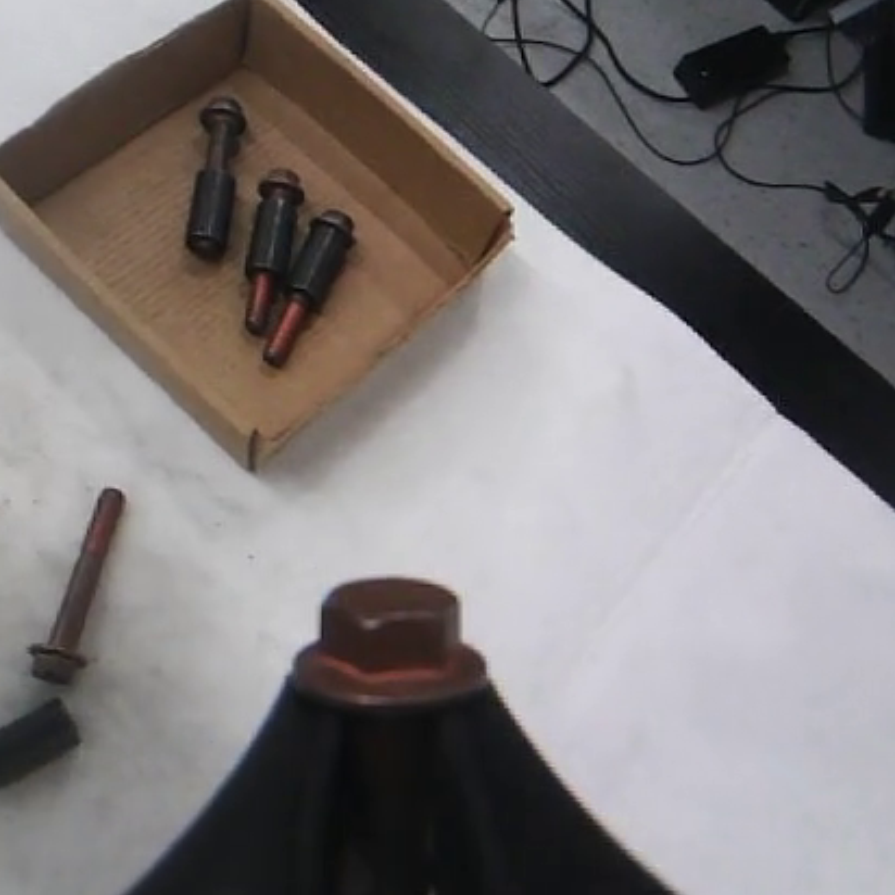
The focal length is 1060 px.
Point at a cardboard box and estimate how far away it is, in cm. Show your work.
Position in the image: (116, 207)
Edges: (111, 336), (372, 75)
Size in pixels = sqrt((372 - 111)**2 + (336 - 75)**2) = 369 px
True size ~ 15.7 cm
Depth = focal length * true size / size in pixels = 1060 * 15.7 / 369 = 45.1 cm
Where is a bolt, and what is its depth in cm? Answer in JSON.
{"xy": [387, 626], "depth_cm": 10.1}
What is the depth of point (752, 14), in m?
1.598
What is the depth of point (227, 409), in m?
0.392
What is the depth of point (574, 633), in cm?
42.4
